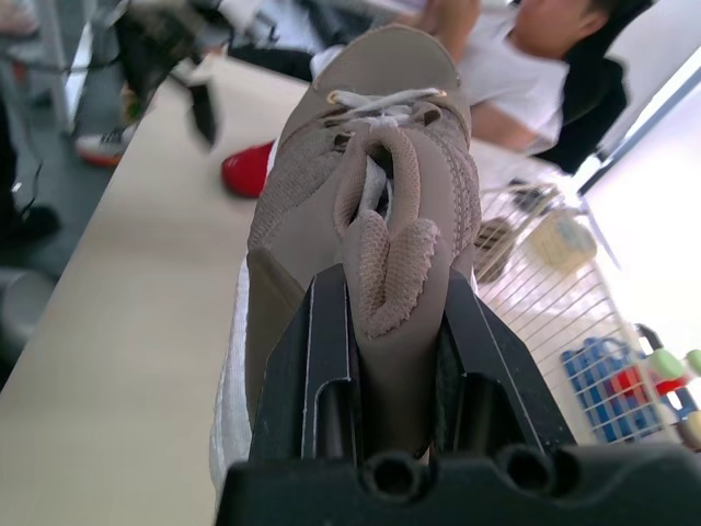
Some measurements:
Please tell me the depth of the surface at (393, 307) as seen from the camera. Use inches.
about 2.6 inches
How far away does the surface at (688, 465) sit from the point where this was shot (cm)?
about 4.8 centimetres
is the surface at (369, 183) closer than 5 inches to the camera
yep
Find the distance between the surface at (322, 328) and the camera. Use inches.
about 2.6 inches
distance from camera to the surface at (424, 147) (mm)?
about 98 millimetres
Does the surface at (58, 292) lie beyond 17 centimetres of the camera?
yep
